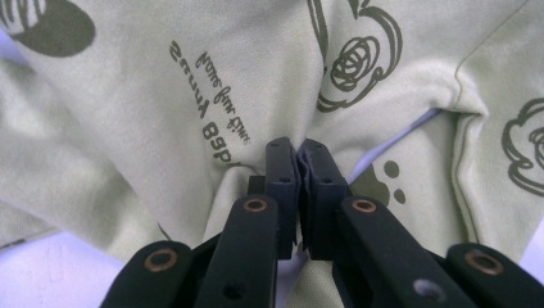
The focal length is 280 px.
The spot at pixel (386,171) lies at roughly 12.5 centimetres from the camera.
The cloth near (191,96) lies at roughly 9.6 centimetres from the camera.
The spot at pixel (501,36) lies at roughly 12.2 centimetres from the camera.
The spot at pixel (326,144) lies at roughly 11.8 centimetres from the camera.
The spot at pixel (386,241) lies at roughly 5.9 centimetres from the camera.
